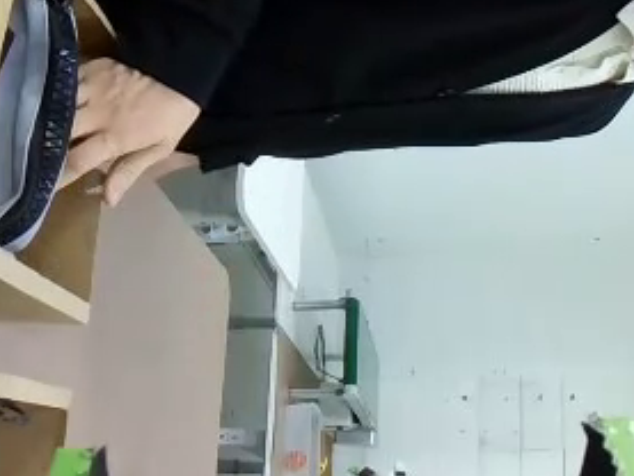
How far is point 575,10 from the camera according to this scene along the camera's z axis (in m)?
0.702

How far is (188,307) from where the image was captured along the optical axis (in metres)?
1.112

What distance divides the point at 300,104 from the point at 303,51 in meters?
0.057

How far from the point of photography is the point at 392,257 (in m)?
4.124

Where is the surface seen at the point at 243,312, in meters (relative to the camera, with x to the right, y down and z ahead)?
(-0.197, 0.200, 2.221)

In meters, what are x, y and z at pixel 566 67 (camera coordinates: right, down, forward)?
(0.236, -0.161, 0.750)

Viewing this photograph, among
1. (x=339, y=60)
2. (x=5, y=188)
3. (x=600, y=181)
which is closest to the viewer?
(x=5, y=188)

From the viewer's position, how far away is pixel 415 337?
392.5 cm

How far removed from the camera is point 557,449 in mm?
3557

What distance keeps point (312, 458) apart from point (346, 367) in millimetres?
328

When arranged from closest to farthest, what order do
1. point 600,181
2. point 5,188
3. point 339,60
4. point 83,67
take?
point 5,188
point 83,67
point 339,60
point 600,181

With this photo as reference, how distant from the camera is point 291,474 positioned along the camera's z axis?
2.258 metres

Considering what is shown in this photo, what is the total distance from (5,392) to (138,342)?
45.0cm

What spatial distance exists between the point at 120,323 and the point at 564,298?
10.758 ft

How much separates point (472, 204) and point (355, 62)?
3.169 m

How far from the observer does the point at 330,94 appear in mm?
774

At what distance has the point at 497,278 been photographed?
395.4 cm

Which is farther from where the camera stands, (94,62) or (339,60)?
(339,60)

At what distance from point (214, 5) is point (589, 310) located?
3491mm

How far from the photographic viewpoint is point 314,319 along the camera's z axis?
257.8cm

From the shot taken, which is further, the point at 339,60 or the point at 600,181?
the point at 600,181

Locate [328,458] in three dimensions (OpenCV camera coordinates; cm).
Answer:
(3.8, 72.3, 265.6)
